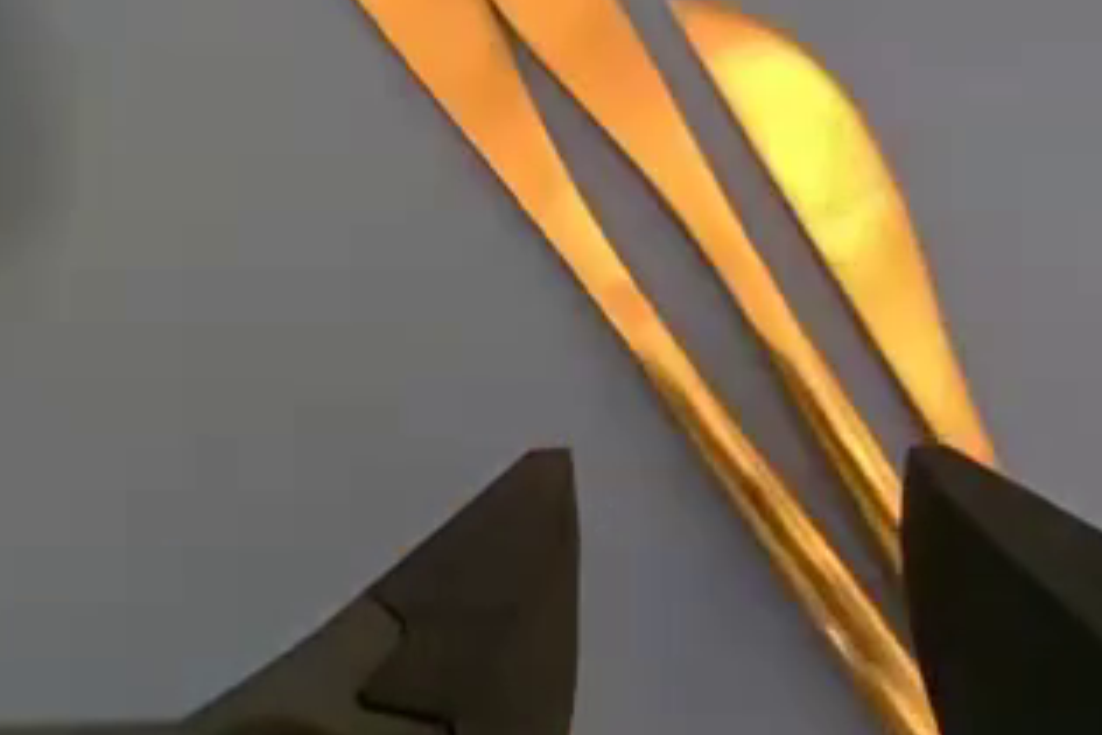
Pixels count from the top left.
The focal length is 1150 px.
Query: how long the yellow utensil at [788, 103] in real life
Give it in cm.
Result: 6.2 cm.
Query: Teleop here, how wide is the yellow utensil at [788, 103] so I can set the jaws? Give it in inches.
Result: That'd be about 0.5 in.
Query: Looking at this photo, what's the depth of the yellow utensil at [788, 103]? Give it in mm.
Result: Roughly 150 mm.
